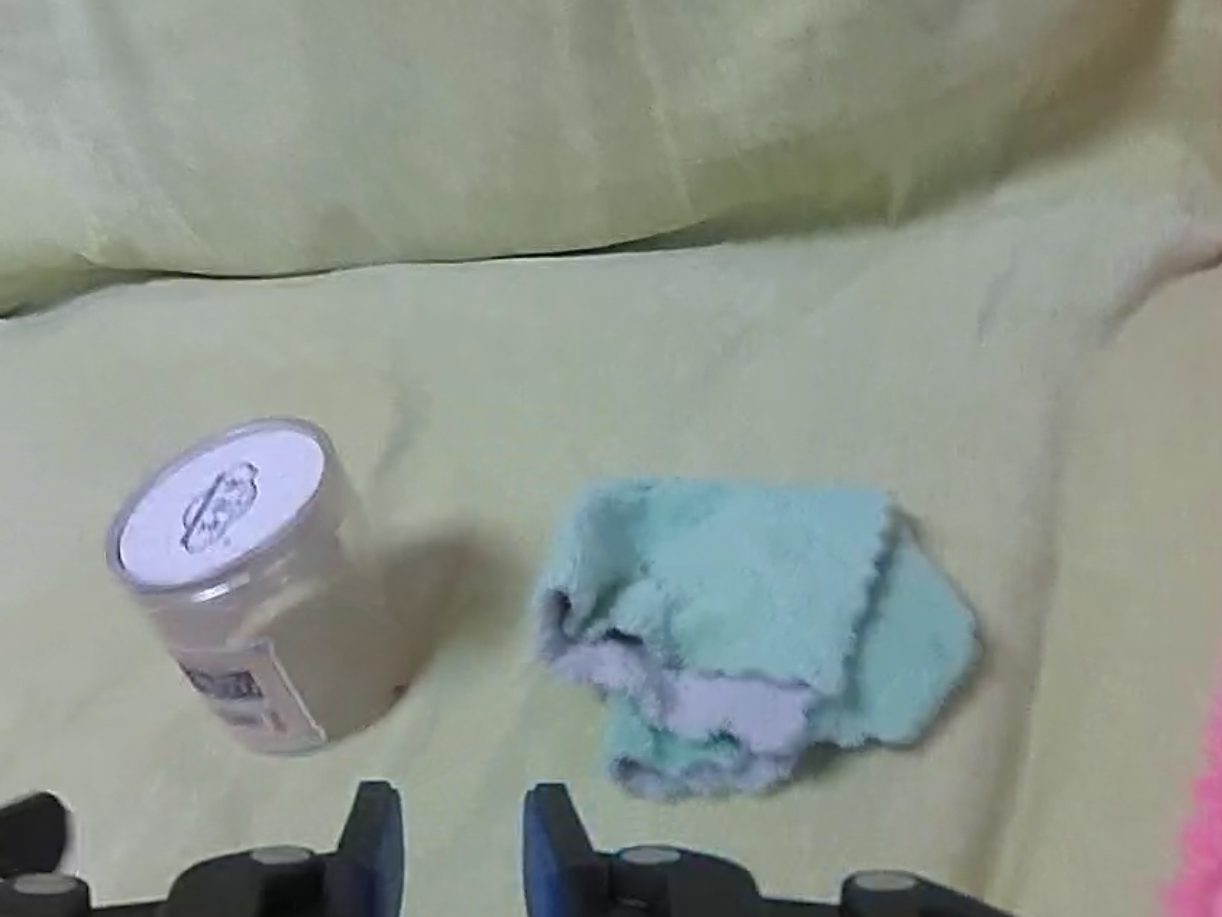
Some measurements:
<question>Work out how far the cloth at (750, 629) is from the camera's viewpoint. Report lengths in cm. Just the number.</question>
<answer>32.3</answer>
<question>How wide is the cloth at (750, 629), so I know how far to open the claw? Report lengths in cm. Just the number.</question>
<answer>13.6</answer>
